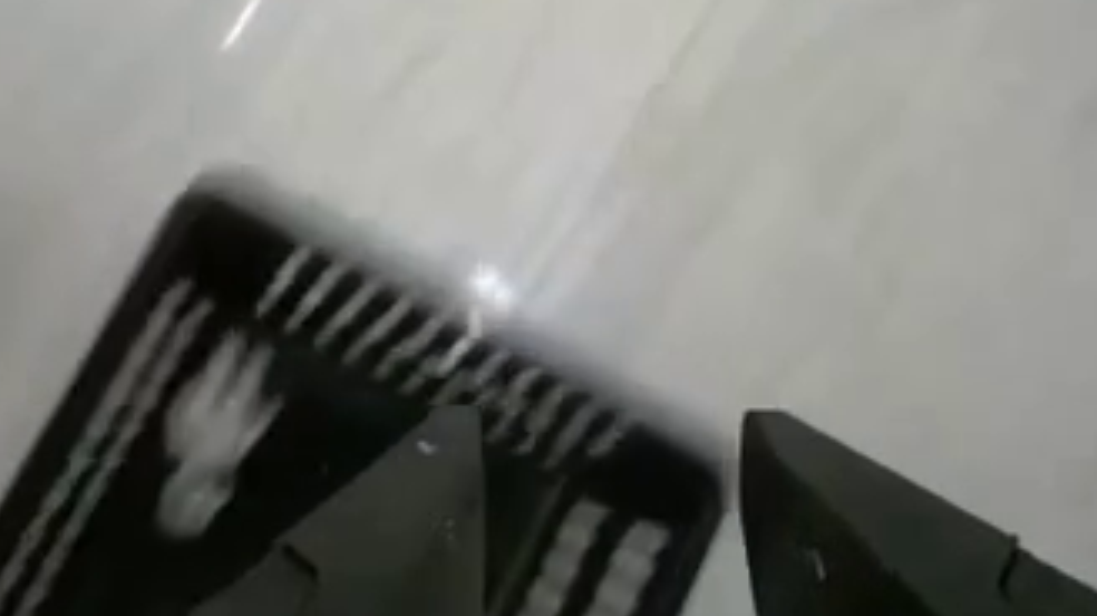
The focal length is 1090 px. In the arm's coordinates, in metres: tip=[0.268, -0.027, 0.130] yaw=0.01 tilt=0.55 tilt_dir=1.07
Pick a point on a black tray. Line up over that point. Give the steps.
Black tray: at (275, 393)
Where the gripper would land: (390, 430)
Error right in the image ≈ -0.026 m
Error up in the image ≈ 0.007 m
Image right, in the arm's axes = (cos(yaw), sin(yaw)) = (cos(0.01), sin(0.01)) = (1.000, 0.010)
Image up, in the arm's axes = (-sin(yaw), cos(yaw)) = (-0.010, 1.000)
Move = error right · image right + error up · image up = -0.026 · (1.000, 0.010) + 0.007 · (-0.010, 1.000) = (-0.026, 0.007) m
Target = tip + move = (0.268, -0.027) + (-0.026, 0.007) = (0.242, -0.020) m
Length of the move = √((-0.026)² + 0.007²) = 0.027 m
Lined up to begin with (within 0.02 m)? 0.027 ≥ 0.02, so no
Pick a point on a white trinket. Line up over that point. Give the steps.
White trinket: at (215, 433)
Where the gripper would land: (390, 430)
Error right in the image ≈ -0.037 m
Error up in the image ≈ -0.001 m
Image right, in the arm's axes = (cos(yaw), sin(yaw)) = (cos(0.01), sin(0.01)) = (1.000, 0.010)
Image up, in the arm's axes = (-sin(yaw), cos(yaw)) = (-0.010, 1.000)
Move = error right · image right + error up · image up = -0.037 · (1.000, 0.010) + (-0.001) · (-0.010, 1.000) = (-0.037, -0.001) m
Target = tip + move = (0.268, -0.027) + (-0.037, -0.001) = (0.231, -0.028) m
Length of the move = √((-0.037)² + (-0.001)²) = 0.037 m
Lined up to begin with (within 0.02 m)? 0.037 ≥ 0.02, so no
